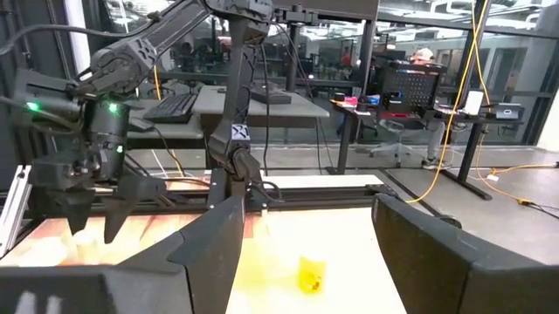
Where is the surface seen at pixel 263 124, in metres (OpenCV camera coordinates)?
(-0.070, -0.106, 0.915)

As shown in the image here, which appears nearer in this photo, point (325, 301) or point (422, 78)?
point (325, 301)

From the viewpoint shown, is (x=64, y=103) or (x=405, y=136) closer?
(x=64, y=103)

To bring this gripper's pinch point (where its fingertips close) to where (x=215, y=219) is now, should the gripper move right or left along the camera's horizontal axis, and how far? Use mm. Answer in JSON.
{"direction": "left", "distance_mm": 31}

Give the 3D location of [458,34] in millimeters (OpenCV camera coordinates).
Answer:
(2163, -1534, 3497)

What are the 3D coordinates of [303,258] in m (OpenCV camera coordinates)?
(0.025, 0.137, 0.380)

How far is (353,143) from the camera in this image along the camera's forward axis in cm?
357.6

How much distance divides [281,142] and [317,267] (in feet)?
10.454

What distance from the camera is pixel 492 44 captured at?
11.604 feet

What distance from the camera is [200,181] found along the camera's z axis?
0.673 metres

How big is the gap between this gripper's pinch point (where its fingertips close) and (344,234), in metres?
0.456

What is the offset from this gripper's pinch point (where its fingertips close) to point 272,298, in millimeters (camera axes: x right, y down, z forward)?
(-28, 174, 272)

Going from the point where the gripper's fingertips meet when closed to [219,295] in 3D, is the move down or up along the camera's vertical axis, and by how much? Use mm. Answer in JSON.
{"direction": "down", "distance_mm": 20}

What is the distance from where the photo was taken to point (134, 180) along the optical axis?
374mm

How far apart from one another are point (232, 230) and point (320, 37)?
362.6cm

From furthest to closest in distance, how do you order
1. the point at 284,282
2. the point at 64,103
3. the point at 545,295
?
1. the point at 284,282
2. the point at 64,103
3. the point at 545,295

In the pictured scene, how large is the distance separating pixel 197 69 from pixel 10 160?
9.639ft

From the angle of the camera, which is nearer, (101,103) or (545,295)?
(545,295)

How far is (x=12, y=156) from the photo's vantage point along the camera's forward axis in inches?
19.34

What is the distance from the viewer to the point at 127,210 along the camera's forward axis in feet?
1.263

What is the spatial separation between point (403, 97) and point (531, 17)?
3.027 meters

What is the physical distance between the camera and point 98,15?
9.351 feet

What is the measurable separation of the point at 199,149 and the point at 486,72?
13.503 feet

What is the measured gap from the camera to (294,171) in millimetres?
2814

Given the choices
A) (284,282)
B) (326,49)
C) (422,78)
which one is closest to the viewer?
(284,282)

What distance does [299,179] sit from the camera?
28.72 inches

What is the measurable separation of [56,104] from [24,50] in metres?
0.189
